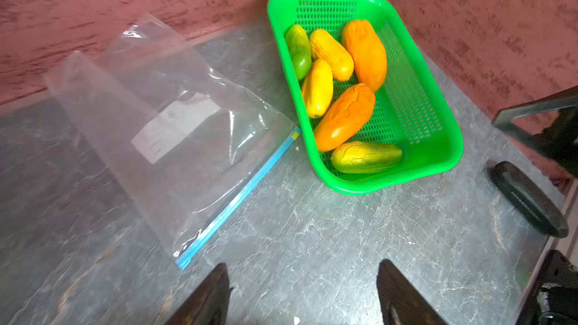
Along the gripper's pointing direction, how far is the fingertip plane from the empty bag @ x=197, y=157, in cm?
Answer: 24.4 centimeters.
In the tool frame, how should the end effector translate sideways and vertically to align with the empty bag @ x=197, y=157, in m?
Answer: Left 0.172 meters, down 0.082 meters.
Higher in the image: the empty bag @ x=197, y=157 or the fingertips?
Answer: The empty bag @ x=197, y=157.
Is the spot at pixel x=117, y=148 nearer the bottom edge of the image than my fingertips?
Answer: No.
